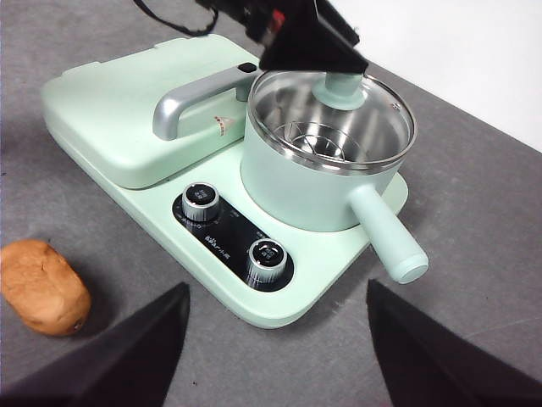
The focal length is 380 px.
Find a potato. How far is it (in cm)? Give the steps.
Location: (49, 297)
Endpoints: (8, 245), (75, 330)
Apparent span = √((75 - 8)² + (330 - 245)²) = 108 px
Real span ≈ 9.1 cm
Depth = focal length · real span / apparent span = 380 · 9.1 / 108 = 32.0 cm
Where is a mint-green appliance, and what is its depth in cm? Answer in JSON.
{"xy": [174, 175], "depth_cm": 38.4}
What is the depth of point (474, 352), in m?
0.079
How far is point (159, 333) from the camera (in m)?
0.097
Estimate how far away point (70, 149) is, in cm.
39.7
